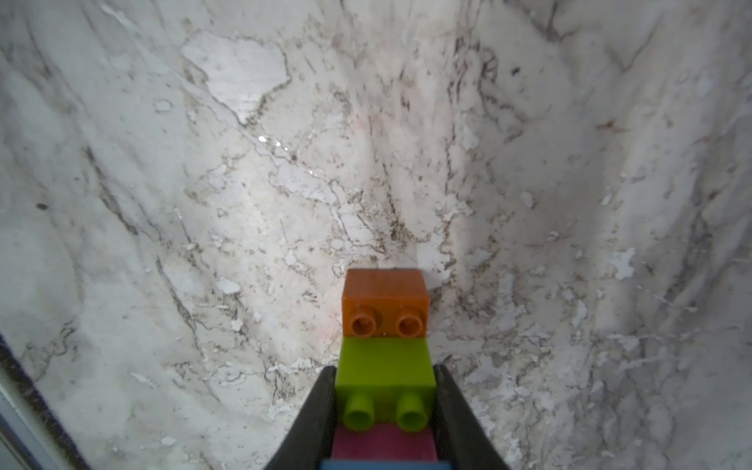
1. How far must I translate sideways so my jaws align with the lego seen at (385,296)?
0.002 m to the right
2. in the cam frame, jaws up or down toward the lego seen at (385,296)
up
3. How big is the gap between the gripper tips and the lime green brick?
0.018 m
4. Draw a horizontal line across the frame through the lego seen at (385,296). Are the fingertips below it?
yes
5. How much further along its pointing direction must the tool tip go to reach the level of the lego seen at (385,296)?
0.012 m
